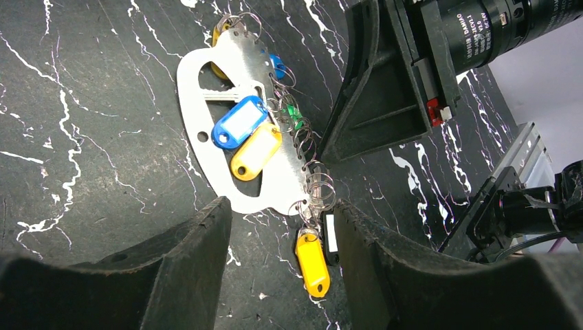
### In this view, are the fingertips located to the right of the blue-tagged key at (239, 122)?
Yes

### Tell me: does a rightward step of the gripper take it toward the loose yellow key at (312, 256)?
Yes

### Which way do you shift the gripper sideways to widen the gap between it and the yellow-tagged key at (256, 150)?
right

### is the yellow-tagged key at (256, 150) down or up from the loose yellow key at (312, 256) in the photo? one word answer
up

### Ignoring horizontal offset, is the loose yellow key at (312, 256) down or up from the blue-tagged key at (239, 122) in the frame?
down

